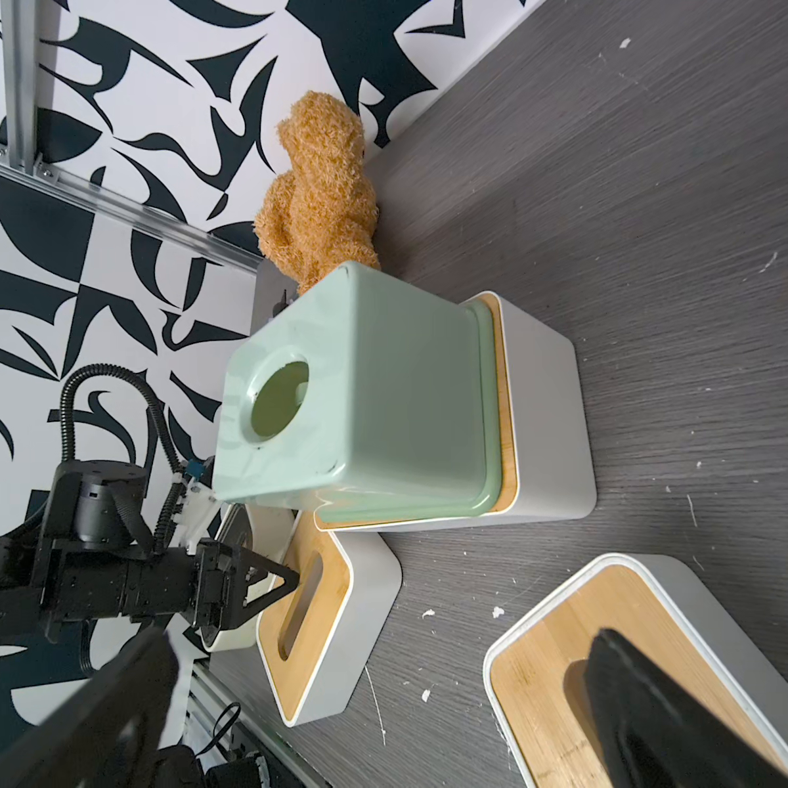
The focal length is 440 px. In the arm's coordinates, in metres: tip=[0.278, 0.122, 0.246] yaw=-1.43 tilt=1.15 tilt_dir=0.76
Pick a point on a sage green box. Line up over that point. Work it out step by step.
Sage green box: pixel (358, 431)
Going straight down, the gripper lands at: (748, 615)
Offset right in the picture: about -0.077 m
Offset up in the picture: about 0.072 m
Picture right, in the arm's axes = (cos(yaw), sin(yaw)) = (cos(-1.43), sin(-1.43)) = (0.140, -0.990)
Picture up, in the arm's axes = (-sin(yaw), cos(yaw)) = (0.990, 0.140)
Move = offset right * picture right + offset up * picture up = -0.077 * (0.140, -0.990) + 0.072 * (0.990, 0.140) = (0.060, 0.086) m
Goal = tip + move = (0.278, 0.122) + (0.060, 0.086) = (0.338, 0.208) m
Distance to move = sqrt(0.060^2 + 0.086^2) = 0.105 m
Lined up before the move (within 0.02 m)? 0.105 >= 0.02, so no
